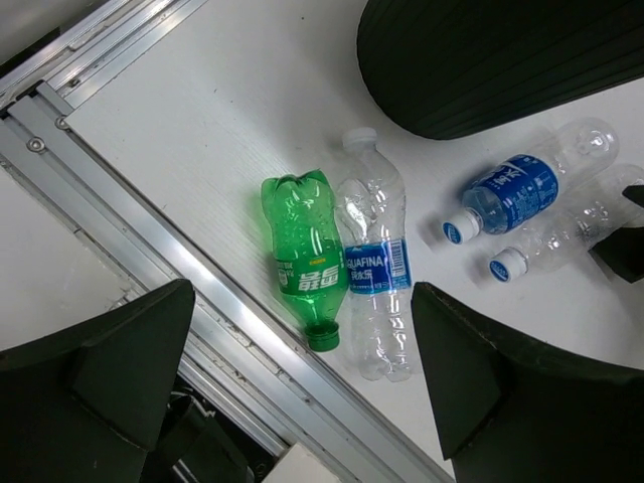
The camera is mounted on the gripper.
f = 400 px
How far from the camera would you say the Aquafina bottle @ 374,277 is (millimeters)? 339 millimeters
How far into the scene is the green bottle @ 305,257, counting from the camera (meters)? 0.323 meters
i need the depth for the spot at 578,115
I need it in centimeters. 47.9 centimeters
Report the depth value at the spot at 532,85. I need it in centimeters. 26.6 centimeters
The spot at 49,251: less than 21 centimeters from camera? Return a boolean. False
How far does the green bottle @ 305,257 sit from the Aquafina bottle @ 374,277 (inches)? 2.5 inches
